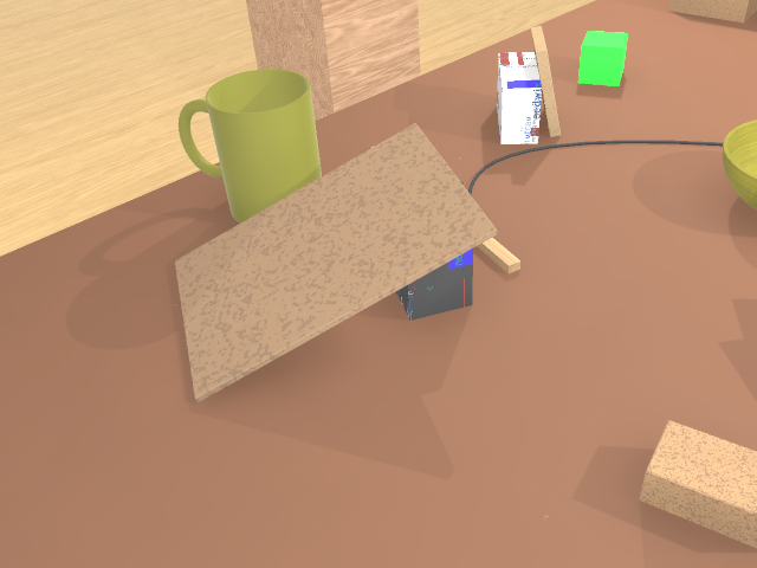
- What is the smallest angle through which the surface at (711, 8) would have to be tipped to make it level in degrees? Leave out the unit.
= 90
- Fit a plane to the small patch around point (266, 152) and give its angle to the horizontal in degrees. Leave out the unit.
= 90
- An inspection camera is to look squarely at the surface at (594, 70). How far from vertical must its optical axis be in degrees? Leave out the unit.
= 90
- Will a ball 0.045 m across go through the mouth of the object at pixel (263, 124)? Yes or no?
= yes
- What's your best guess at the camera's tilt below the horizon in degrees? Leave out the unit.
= 38
